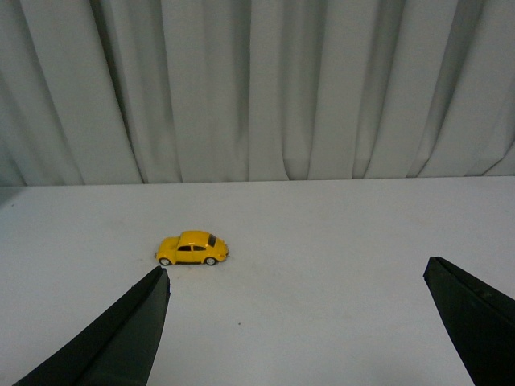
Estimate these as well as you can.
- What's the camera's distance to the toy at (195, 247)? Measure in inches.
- 17.9 inches
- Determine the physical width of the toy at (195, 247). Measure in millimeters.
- 46 millimeters
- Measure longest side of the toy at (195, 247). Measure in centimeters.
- 9.8 centimeters
